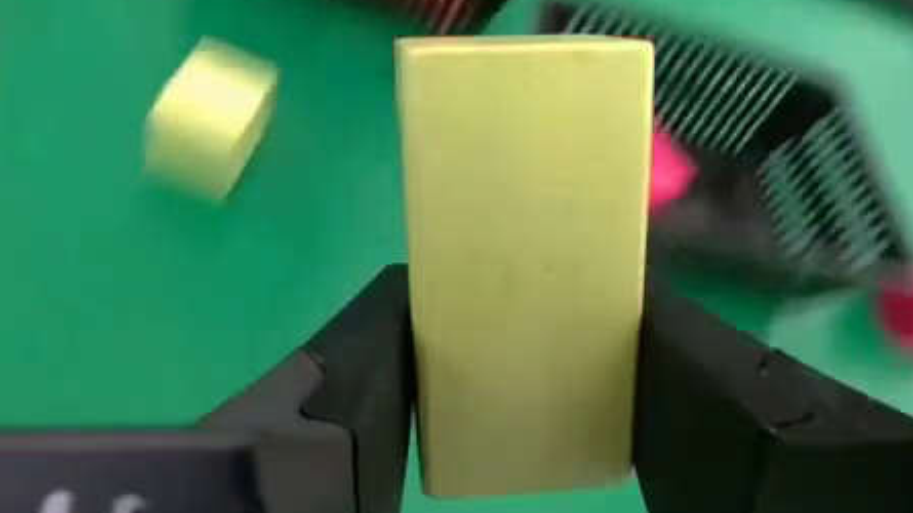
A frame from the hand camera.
width across the yellow block:
2.9 cm.
the yellow block depth value:
8.1 cm.
